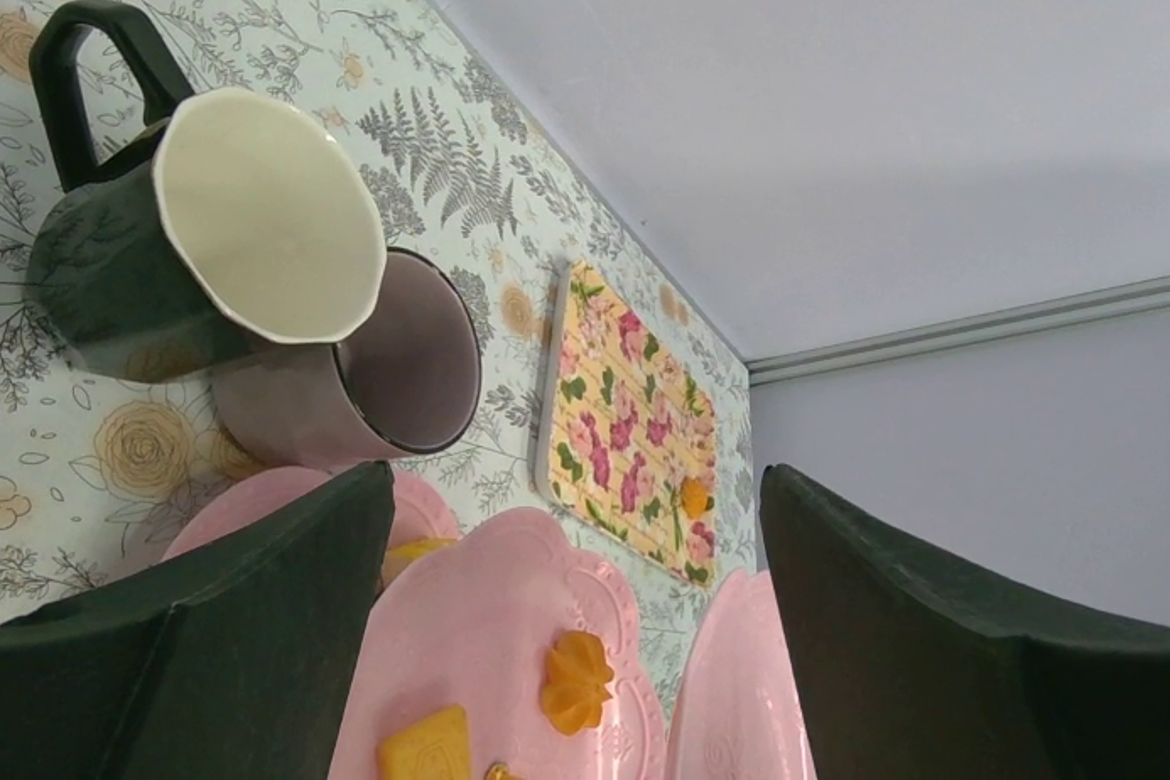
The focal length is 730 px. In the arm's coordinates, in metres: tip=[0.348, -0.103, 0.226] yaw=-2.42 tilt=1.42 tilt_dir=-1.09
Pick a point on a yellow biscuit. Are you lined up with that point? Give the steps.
Yellow biscuit: at (427, 745)
Where the gripper would land if it went straight down: (58, 564)
Error right in the image ≈ 0.079 m
Error up in the image ≈ -0.057 m
Image right, in the arm's axes = (cos(yaw), sin(yaw)) = (cos(-2.42), sin(-2.42)) = (-0.751, -0.661)
Image up, in the arm's axes = (-sin(yaw), cos(yaw)) = (0.661, -0.751)
Move = error right * image right + error up * image up = 0.079 * (-0.751, -0.661) + (-0.057) * (0.661, -0.751) = (-0.097, -0.009) m
New position = tip + move = (0.348, -0.103) + (-0.097, -0.009) = (0.251, -0.112) m
Length of the move = sqrt((-0.097)^2 + (-0.009)^2) = 0.097 m
Lined up (within 0.02 m)? 0.097 >= 0.02, so no
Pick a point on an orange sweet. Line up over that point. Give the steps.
Orange sweet: at (578, 681)
Where the gripper would land if it went straight down: (58, 564)
Error right in the image ≈ 0.160 m
Error up in the image ≈ -0.035 m
Image right, in the arm's axes = (cos(yaw), sin(yaw)) = (cos(-2.42), sin(-2.42)) = (-0.751, -0.661)
Image up, in the arm's axes = (-sin(yaw), cos(yaw)) = (0.661, -0.751)
Move = error right * image right + error up * image up = 0.160 * (-0.751, -0.661) + (-0.035) * (0.661, -0.751) = (-0.143, -0.079) m
New position = tip + move = (0.348, -0.103) + (-0.143, -0.079) = (0.205, -0.182) m
Length of the move = sqrt((-0.143)^2 + (-0.079)^2) = 0.163 m
Lined up before the move (within 0.02 m)? 0.163 >= 0.02, so no
